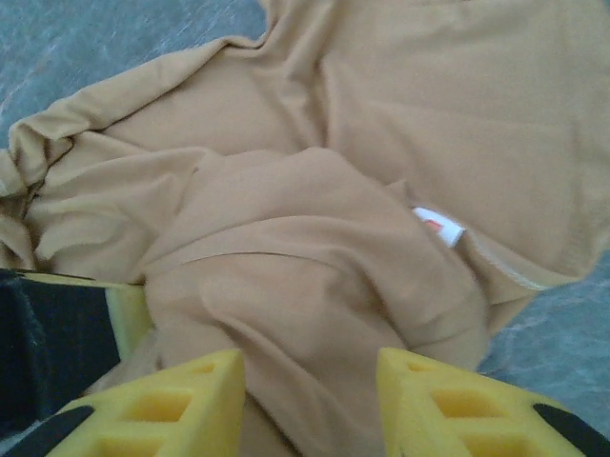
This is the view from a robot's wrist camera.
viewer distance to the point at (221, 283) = 15.2 cm
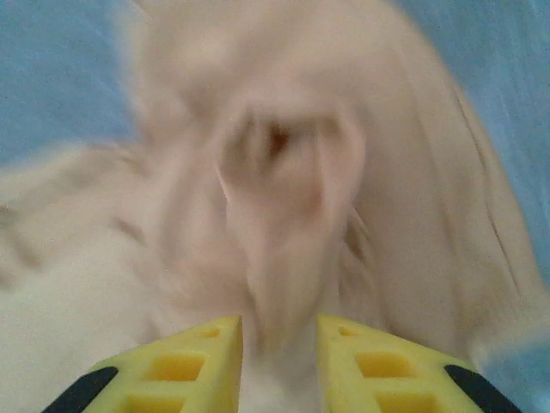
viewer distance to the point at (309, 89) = 18.6 cm
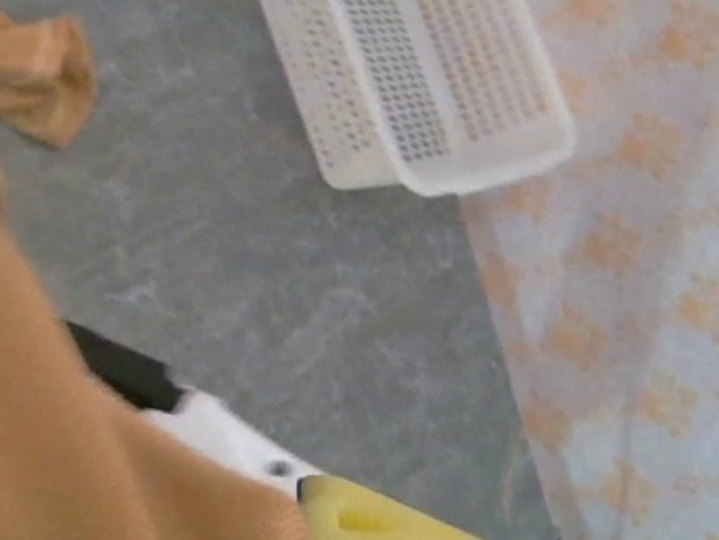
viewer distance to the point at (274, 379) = 57.4 cm
